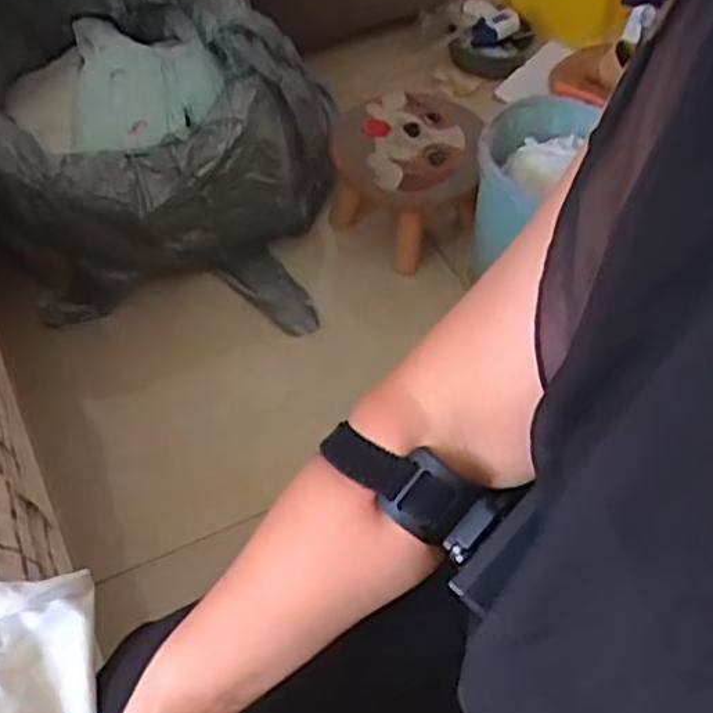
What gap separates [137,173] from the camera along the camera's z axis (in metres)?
1.200

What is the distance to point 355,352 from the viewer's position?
1381mm

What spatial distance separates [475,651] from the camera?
13.68 inches

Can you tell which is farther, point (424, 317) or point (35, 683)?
point (424, 317)

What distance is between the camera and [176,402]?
52.27 inches

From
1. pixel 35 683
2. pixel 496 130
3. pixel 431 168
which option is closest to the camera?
pixel 35 683

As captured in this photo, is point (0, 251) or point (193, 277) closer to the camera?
point (0, 251)

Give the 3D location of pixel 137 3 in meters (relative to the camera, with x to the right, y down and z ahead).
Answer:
(-0.384, -0.617, 1.429)

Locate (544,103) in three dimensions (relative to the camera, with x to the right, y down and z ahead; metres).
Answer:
(0.288, -0.386, 1.237)

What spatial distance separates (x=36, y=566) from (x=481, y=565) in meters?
0.405

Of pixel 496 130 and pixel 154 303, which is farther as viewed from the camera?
pixel 154 303

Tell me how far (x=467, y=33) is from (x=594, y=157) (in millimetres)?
1561

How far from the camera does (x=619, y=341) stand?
0.273m

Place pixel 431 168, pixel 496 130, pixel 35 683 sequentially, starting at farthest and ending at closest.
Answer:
pixel 431 168, pixel 496 130, pixel 35 683

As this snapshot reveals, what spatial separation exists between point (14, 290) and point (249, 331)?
38.9 centimetres

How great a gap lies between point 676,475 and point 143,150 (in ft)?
3.753

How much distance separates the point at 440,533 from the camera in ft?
1.212

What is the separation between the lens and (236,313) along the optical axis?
1370mm

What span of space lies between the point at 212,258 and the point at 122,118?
10.52 inches

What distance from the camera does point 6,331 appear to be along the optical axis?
1307 millimetres

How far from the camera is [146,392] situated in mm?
1327

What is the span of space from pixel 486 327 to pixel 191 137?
38.87 inches

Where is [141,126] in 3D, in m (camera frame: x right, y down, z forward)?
(-0.334, -0.355, 1.252)
